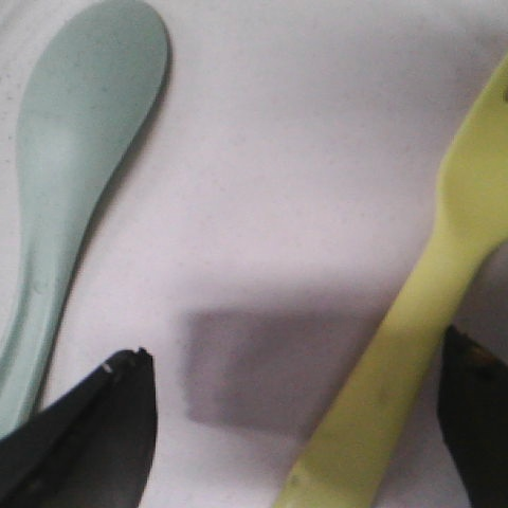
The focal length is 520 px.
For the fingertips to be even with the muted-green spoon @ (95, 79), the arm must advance 4.7 centimeters.
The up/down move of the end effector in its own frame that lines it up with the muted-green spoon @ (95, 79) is 6.2 centimeters up.
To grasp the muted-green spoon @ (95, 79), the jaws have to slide left.
